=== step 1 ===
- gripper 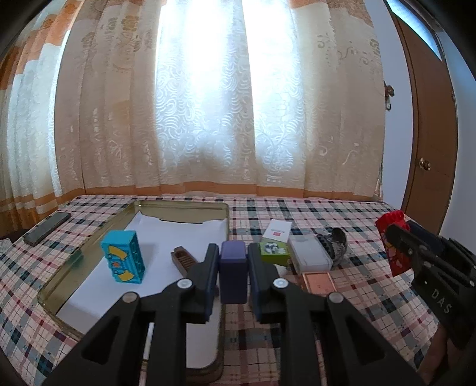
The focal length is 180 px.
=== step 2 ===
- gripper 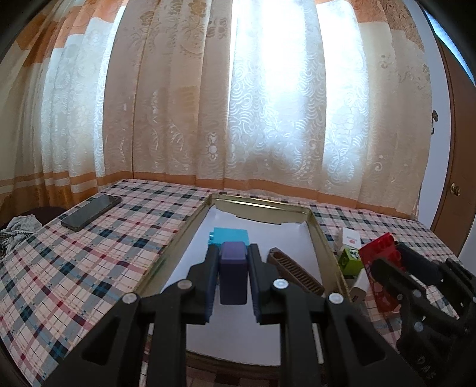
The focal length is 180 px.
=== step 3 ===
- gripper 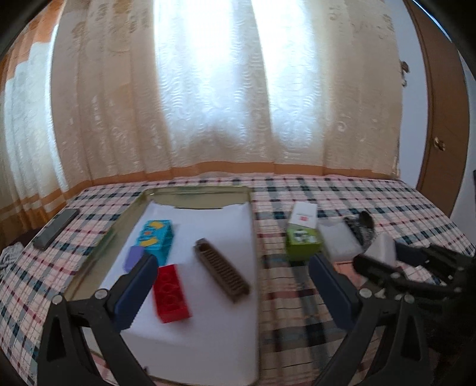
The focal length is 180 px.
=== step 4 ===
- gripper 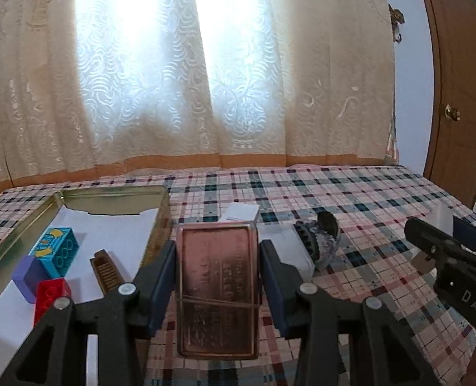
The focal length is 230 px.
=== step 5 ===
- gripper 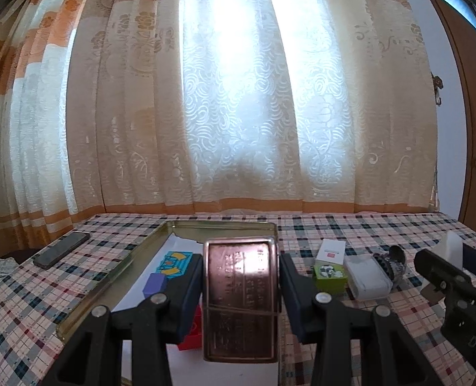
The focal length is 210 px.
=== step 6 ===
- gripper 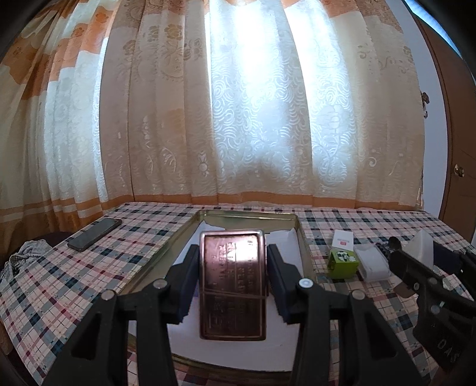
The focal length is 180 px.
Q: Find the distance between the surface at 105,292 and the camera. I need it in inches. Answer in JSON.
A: {"value_in": 2.5}
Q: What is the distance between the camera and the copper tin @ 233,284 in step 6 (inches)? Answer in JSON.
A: {"value_in": 3.9}
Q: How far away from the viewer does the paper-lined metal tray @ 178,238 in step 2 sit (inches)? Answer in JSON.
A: {"value_in": 8.8}
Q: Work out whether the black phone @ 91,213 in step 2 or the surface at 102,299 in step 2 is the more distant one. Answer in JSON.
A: {"value": "black phone @ 91,213 in step 2"}
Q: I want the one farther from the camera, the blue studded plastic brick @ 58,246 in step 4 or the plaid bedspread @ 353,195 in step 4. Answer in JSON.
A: {"value": "plaid bedspread"}
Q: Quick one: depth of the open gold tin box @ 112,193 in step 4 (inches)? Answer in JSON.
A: {"value_in": 11.9}
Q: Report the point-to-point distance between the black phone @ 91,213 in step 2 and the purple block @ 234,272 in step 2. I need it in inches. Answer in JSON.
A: {"value_in": 14.4}
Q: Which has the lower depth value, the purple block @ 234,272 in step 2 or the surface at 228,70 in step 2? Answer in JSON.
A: {"value": "purple block @ 234,272 in step 2"}
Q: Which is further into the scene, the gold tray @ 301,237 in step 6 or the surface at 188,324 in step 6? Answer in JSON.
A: {"value": "gold tray @ 301,237 in step 6"}
